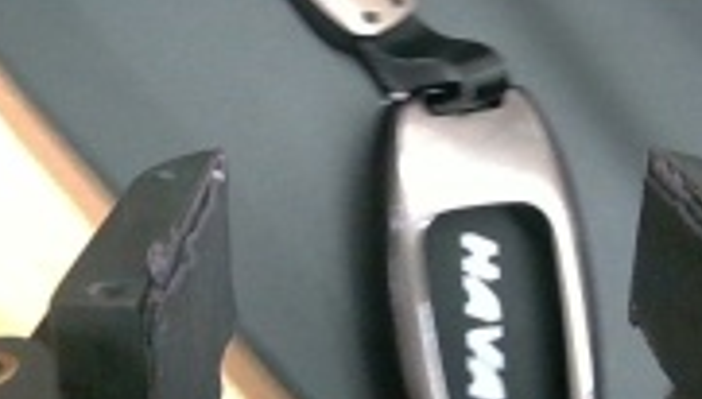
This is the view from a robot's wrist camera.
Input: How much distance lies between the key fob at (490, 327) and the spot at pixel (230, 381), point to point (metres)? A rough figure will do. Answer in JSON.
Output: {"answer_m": 0.05}
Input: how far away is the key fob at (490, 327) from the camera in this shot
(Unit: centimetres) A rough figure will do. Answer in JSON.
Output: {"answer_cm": 15}
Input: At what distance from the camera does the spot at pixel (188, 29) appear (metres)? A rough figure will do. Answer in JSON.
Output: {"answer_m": 0.17}
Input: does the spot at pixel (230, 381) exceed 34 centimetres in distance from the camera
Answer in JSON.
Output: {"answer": false}
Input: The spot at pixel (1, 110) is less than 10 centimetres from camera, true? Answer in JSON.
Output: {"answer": false}
